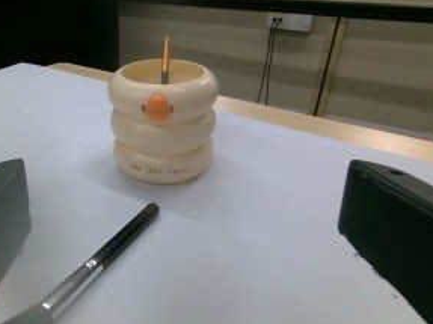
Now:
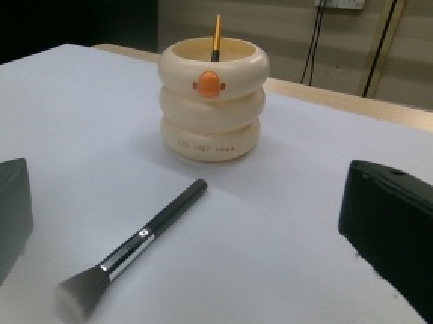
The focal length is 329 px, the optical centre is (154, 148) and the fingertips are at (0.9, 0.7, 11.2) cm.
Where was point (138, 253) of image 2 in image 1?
[86, 286]
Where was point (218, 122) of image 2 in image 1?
[168, 144]
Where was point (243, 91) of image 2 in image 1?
[192, 113]
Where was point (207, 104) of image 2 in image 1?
[157, 127]
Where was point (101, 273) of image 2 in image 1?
[44, 312]
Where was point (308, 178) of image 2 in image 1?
[260, 197]
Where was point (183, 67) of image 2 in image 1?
[132, 89]
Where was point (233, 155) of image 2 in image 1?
[186, 177]
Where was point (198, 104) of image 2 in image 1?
[148, 127]
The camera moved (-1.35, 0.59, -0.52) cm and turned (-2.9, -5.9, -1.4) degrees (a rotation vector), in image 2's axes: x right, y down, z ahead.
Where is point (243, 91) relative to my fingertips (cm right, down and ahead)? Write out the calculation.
In image 1: (192, 113)
Lens distortion: small
Corrected for the turn = (192, 113) rotated by (2.9, 5.9, 1.4) degrees = (228, 97)
Shift in x = 228 - 243 = -15 px
Pixels from centre = 228 - 154 = 74 px
Depth = (focal length · move right - pixels from centre · move ahead) / shift = (329 · (-1.35) - 74 · (-0.52)) / (-15) = (-444.15 - (-38.48)) / (-15) = -405.67 / (-15) = 27.0 cm
Right of the camera = (x - centre x) · depth / focal length = (243 - 154) · 27.0 / 329 = 7.3 cm
Down from the camera = (y - centre y) · depth / focal length = (91 - 148) · 27.0 / 329 = -4.7 cm
Offset = (right, down, depth) - fingertips = (7.3, -4.7, 27.0) - (0.9, 0.7, 11.2) = (6.4, -5.4, 15.8) cm
Is that point where the fingertips would close? no
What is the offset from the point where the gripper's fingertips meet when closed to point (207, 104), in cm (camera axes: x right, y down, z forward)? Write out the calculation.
In image 1: (157, 127)
Lens distortion: small
Corrected for the turn = (157, 127) rotated by (2.9, 5.9, 1.4) degrees = (192, 111)
Shift in x = 192 - 207 = -15 px
Pixels from centre = 192 - 154 = 38 px
Depth = (focal length · move right - pixels from centre · move ahead) / shift = (329 · (-1.35) - 38 · (-0.52)) / (-15) = (-444.15 - (-19.76)) / (-15) = -424.39 / (-15) = 28.3 cm
Right of the camera = (x - centre x) · depth / focal length = (207 - 154) · 28.3 / 329 = 4.6 cm
Down from the camera = (y - centre y) · depth / focal length = (104 - 148) · 28.3 / 329 = -3.8 cm
Offset = (right, down, depth) - fingertips = (4.6, -3.8, 28.3) - (0.9, 0.7, 11.2) = (3.7, -4.5, 17.1) cm
Is that point where the fingertips would close? no
